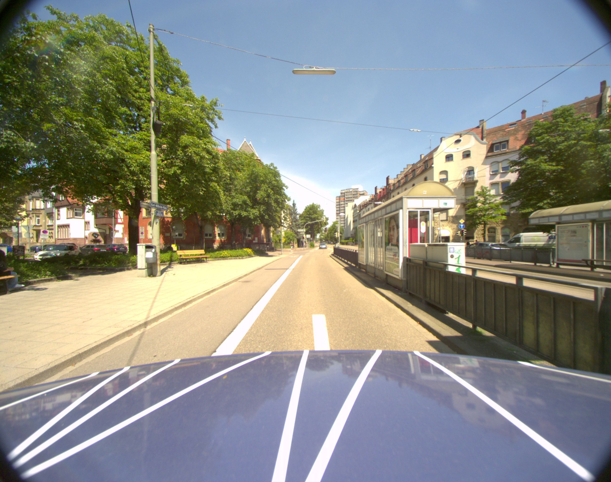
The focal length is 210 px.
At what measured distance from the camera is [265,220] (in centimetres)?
2230

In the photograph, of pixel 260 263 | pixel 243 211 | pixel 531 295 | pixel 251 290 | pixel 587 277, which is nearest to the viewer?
pixel 531 295

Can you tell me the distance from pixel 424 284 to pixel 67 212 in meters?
61.8

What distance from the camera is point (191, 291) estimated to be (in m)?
7.00

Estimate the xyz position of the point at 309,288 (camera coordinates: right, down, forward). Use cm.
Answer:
(11, 160, 756)

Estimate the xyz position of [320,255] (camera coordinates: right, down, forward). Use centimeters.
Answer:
(168, 149, 2551)

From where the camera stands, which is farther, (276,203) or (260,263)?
(276,203)

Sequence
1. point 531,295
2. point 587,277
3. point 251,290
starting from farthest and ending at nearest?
1. point 587,277
2. point 251,290
3. point 531,295

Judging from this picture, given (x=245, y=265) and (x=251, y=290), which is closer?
(x=251, y=290)

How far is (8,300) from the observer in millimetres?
5400

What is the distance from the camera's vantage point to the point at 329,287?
7.79 meters

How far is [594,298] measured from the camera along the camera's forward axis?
6.02 meters

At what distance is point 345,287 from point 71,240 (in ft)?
188

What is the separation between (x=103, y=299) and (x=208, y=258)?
394 inches

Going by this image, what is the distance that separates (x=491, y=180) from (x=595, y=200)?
72.0 ft

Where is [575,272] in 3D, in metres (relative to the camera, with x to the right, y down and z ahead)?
(12.16, 1.30, 9.69)

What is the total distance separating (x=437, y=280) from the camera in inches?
163

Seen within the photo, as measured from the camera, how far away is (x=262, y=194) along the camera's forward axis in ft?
65.8

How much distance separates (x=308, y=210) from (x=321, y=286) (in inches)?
2155

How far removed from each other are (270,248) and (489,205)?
35086mm

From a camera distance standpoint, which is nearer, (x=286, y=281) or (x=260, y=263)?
(x=286, y=281)

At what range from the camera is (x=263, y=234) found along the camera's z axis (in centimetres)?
4246

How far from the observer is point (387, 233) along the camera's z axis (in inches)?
262
